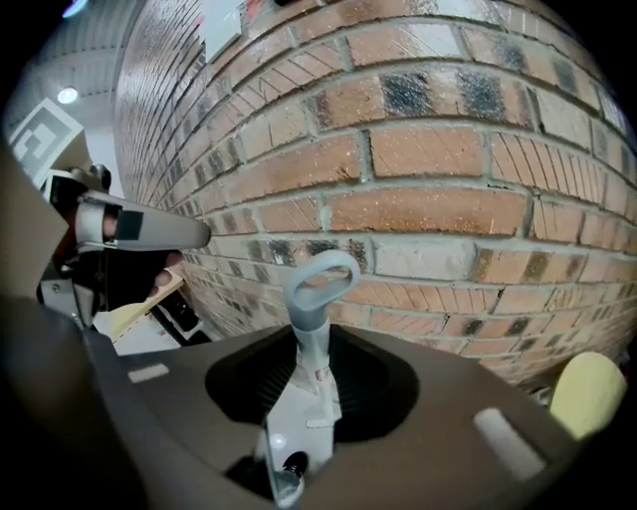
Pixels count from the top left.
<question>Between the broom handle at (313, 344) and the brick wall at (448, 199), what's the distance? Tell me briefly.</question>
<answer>~17.8cm</answer>
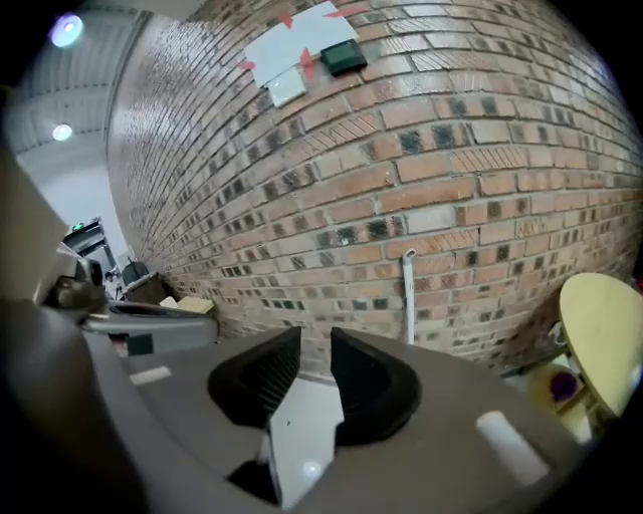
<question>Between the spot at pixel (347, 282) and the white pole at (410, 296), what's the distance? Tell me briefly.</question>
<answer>~18.8cm</answer>
